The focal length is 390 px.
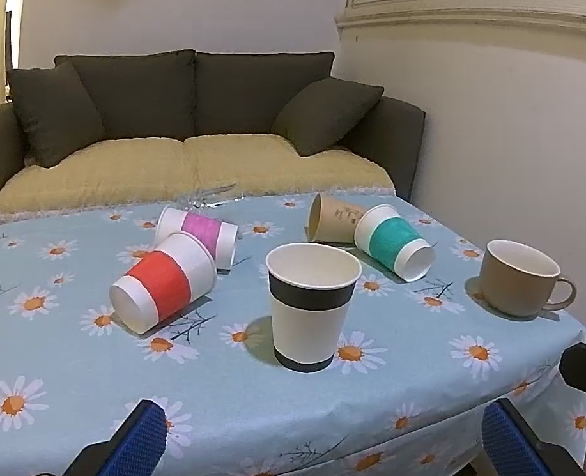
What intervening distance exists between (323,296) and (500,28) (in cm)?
94.4

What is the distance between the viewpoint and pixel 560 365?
0.120 m

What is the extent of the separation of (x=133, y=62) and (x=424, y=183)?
1099 millimetres

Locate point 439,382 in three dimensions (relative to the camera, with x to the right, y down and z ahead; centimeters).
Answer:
(13.0, 12.7, 31.8)

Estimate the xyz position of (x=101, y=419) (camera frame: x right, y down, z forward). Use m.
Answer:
(-0.147, 0.130, 0.249)

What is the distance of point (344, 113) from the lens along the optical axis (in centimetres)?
120.4

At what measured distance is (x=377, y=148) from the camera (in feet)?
4.026

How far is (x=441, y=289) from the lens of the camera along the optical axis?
1.548ft

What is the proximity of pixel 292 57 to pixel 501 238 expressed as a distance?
1.030m

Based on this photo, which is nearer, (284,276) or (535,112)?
(284,276)

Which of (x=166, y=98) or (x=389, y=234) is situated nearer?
(x=389, y=234)

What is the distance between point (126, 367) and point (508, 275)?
40.7 cm

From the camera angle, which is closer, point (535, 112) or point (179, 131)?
point (535, 112)

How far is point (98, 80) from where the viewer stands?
3.923 ft

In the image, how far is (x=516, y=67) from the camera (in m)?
0.793

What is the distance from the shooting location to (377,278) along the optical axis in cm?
48.4

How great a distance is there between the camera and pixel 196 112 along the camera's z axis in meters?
1.425
